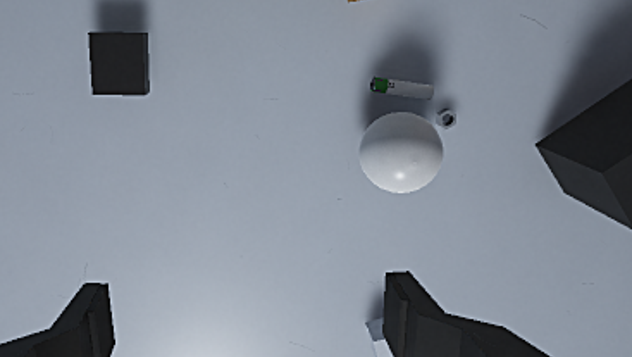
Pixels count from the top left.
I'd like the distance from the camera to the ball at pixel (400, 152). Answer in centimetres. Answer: 32.8 centimeters, roughly.
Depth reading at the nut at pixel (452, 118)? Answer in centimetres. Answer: Somewhere near 38.0 centimeters.
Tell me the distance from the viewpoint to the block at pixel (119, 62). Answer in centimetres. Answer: 31.3 centimeters or so.
